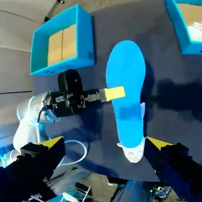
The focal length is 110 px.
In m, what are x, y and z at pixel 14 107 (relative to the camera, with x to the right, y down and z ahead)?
(-1.452, 0.120, 1.455)

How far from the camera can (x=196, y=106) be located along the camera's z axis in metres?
0.343

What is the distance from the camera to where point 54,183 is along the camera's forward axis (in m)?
1.012

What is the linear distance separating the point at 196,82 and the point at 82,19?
0.578 metres

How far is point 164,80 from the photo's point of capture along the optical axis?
39.7 cm

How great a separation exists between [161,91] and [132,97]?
25.8cm

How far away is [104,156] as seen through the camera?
562mm

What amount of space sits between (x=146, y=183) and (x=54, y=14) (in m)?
3.017

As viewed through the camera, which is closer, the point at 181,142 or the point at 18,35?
the point at 181,142

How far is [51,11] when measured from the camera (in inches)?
64.85

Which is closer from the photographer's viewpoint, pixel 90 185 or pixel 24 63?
pixel 24 63

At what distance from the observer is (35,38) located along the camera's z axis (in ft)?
1.769

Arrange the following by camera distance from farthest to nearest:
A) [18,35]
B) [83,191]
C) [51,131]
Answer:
[83,191] > [18,35] > [51,131]

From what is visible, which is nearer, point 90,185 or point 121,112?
point 121,112

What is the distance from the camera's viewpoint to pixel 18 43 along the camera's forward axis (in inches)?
47.50

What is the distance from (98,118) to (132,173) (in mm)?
363

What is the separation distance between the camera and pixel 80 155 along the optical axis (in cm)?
64.0

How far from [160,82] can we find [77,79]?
33.0 centimetres

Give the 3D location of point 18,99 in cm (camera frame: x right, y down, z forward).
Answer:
(-138.6, -1.3, 150.4)

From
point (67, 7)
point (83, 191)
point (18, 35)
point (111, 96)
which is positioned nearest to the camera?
point (111, 96)

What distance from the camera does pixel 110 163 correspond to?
55.0 centimetres

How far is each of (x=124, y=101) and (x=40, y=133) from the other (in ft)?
0.772

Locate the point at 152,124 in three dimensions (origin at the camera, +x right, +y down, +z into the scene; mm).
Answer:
(219, 101, 439)
